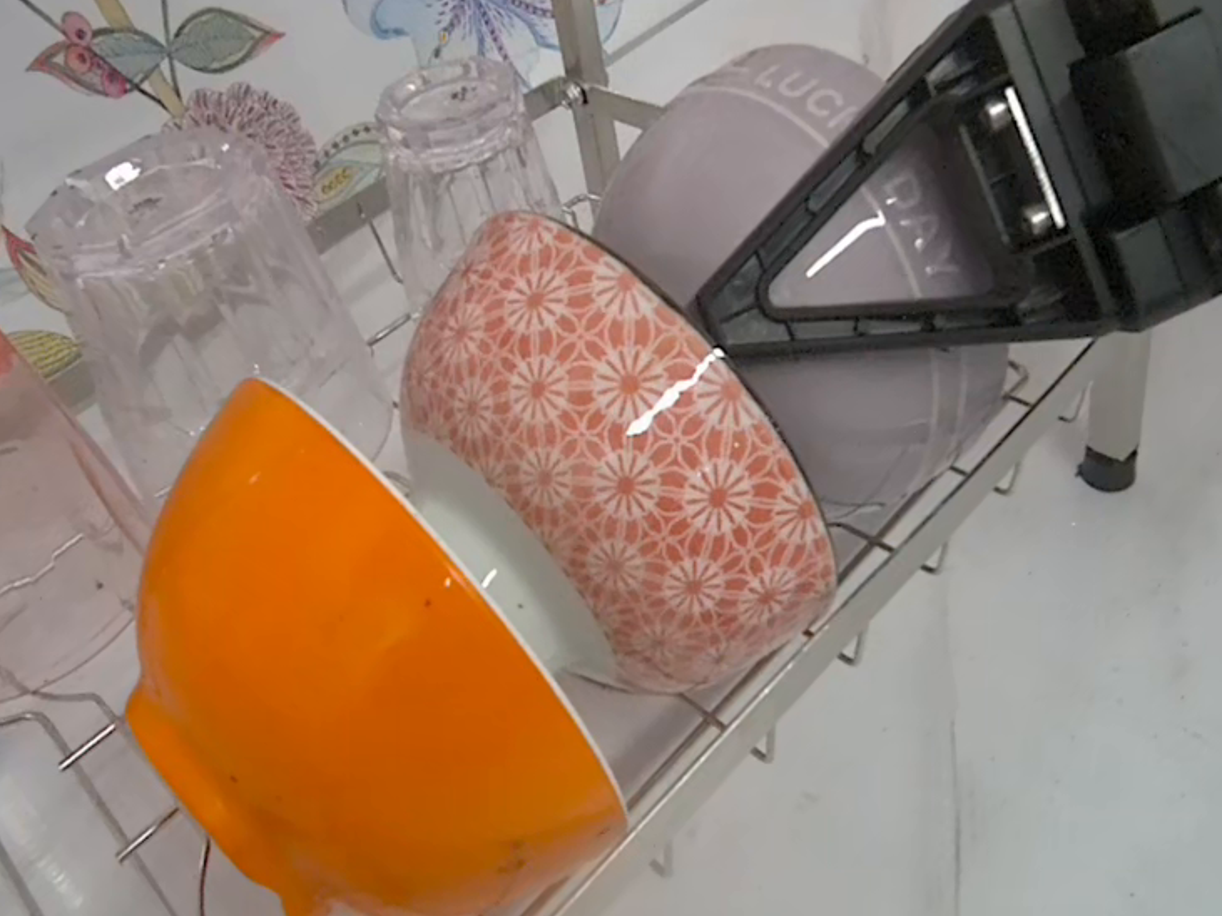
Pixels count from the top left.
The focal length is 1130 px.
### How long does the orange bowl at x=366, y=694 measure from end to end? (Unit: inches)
approximately 4.0 in

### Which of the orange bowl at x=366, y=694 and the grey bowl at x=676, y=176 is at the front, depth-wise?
the orange bowl

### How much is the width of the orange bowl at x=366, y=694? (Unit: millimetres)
approximately 68 mm

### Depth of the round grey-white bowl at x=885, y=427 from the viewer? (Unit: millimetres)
approximately 258 mm

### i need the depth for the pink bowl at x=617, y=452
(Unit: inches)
approximately 8.6 in

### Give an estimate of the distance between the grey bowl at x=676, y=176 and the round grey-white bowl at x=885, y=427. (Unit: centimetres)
approximately 7.3 cm

